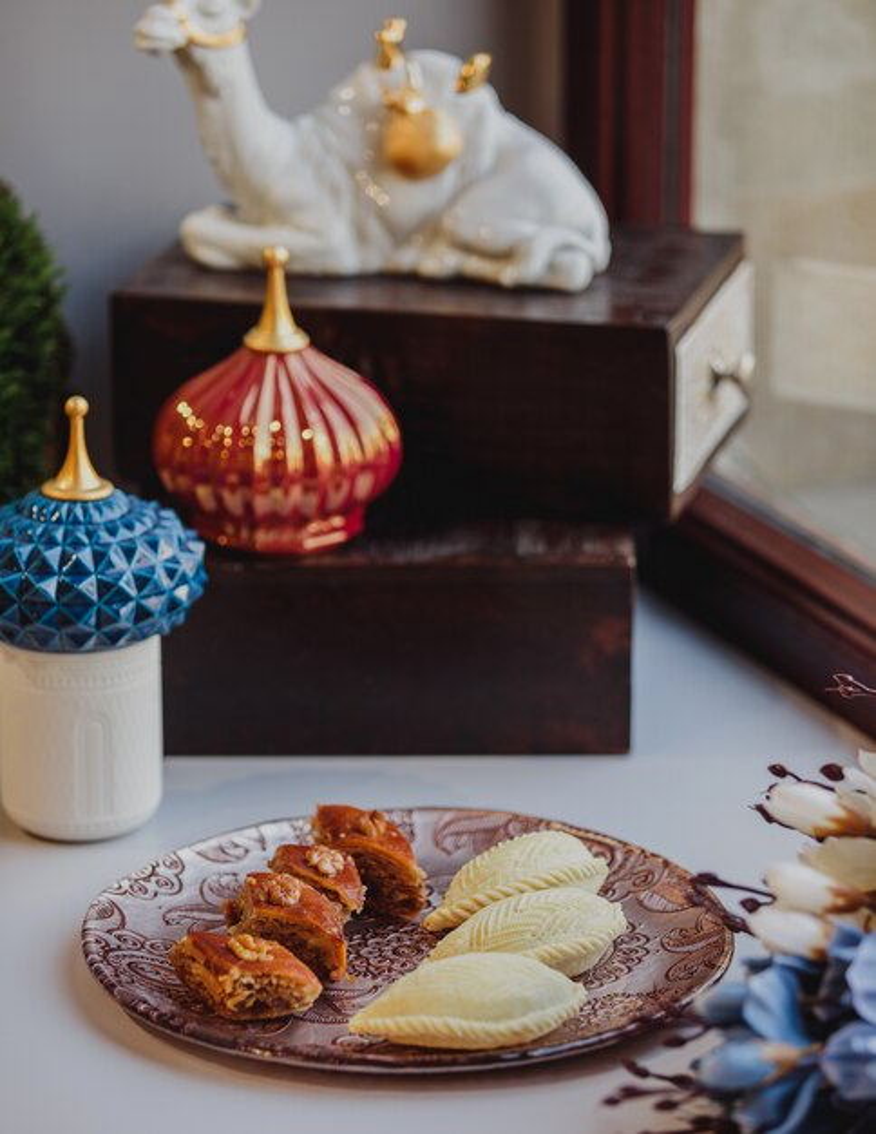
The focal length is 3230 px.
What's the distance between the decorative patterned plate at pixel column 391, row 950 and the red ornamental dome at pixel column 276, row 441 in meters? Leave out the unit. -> 0.30
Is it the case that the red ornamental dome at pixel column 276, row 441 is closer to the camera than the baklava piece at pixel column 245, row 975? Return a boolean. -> False
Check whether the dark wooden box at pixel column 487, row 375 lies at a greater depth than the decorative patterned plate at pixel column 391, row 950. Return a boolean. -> True
